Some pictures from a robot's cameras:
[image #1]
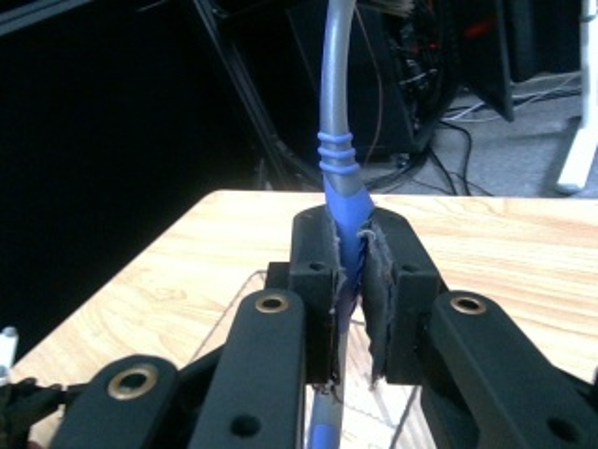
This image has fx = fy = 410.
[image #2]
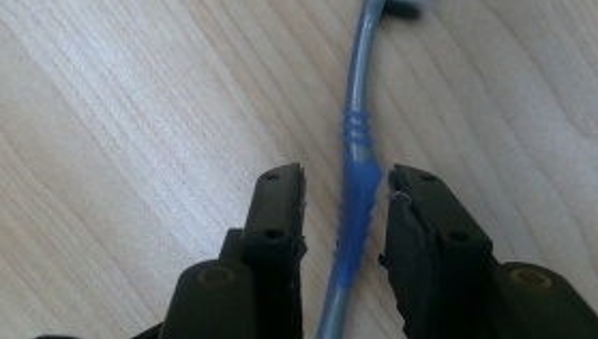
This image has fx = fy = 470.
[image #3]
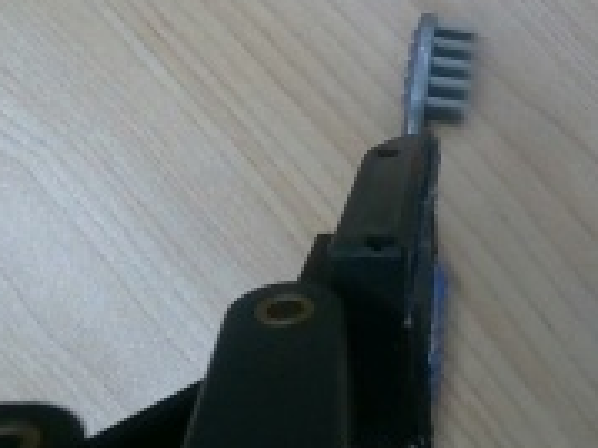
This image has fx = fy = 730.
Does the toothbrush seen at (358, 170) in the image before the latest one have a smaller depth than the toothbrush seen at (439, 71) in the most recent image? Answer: yes
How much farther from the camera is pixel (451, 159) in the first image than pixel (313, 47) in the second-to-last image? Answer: 1.4 meters
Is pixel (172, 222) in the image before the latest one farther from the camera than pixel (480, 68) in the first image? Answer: no
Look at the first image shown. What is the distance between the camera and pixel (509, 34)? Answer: approx. 1.6 meters
